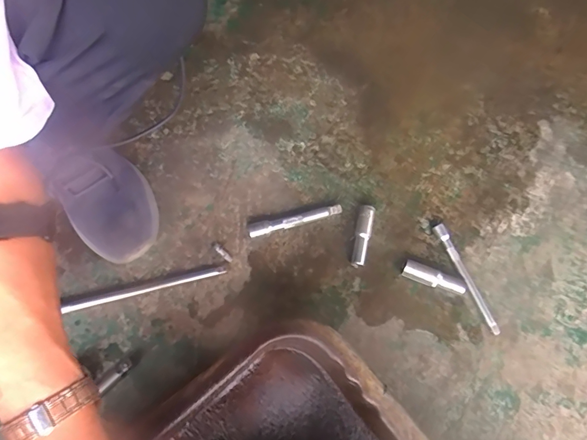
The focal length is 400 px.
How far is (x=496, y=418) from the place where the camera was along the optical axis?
1.556ft

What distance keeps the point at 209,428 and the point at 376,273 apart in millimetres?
271

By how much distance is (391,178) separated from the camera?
56.7 centimetres

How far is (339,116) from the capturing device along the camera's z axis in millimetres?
593

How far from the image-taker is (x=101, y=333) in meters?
0.49

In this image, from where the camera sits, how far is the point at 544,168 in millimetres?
576

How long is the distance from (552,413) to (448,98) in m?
0.44

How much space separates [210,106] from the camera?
589mm

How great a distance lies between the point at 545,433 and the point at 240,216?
44.8cm

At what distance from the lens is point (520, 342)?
0.50m

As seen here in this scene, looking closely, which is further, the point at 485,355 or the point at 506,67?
the point at 506,67

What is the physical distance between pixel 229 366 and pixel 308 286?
15.8 centimetres

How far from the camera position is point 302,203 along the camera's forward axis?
549 millimetres

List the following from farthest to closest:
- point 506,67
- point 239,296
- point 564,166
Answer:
1. point 506,67
2. point 564,166
3. point 239,296

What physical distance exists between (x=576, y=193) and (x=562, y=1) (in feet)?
1.40

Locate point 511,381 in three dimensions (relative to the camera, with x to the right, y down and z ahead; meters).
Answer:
(0.264, 0.196, 0.488)

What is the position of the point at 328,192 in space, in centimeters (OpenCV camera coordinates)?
(4.8, -3.8, 55.9)

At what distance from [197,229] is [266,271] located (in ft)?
0.35

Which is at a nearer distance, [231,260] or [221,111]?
[231,260]

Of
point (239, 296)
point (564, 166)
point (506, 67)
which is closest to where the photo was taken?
point (239, 296)

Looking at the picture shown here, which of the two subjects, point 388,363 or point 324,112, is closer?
point 388,363

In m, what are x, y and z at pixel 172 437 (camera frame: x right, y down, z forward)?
(-0.134, 0.242, 0.449)

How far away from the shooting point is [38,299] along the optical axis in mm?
286
